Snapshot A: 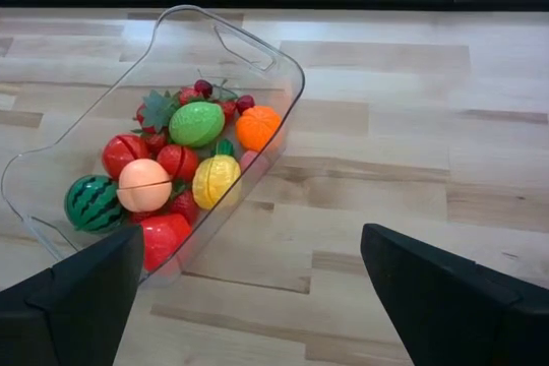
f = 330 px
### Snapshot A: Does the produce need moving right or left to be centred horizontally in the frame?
right

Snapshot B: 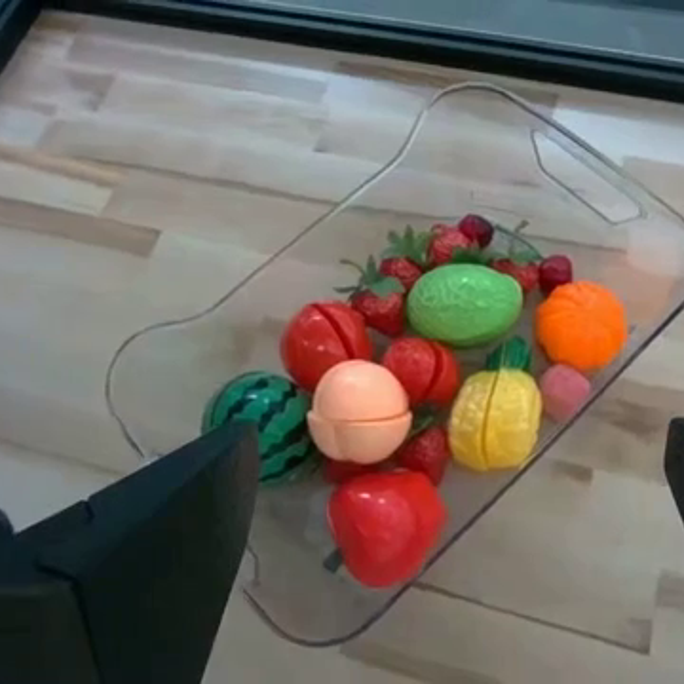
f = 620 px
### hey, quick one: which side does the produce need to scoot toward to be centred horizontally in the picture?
left

